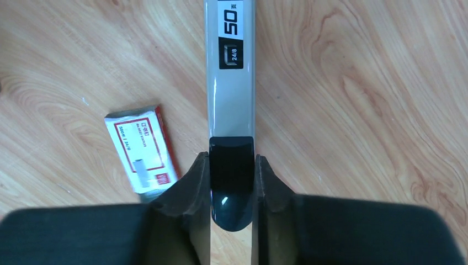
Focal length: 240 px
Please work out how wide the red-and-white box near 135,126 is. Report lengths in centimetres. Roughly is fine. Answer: approx. 4 cm
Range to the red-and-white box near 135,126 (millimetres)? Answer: approx. 173 mm
